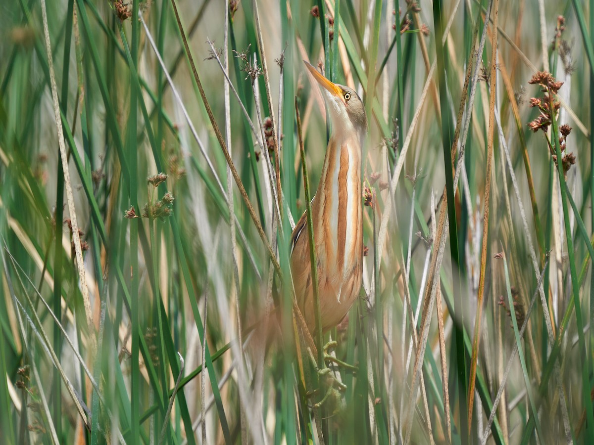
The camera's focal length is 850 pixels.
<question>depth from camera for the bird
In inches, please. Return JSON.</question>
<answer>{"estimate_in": 31.2}</answer>
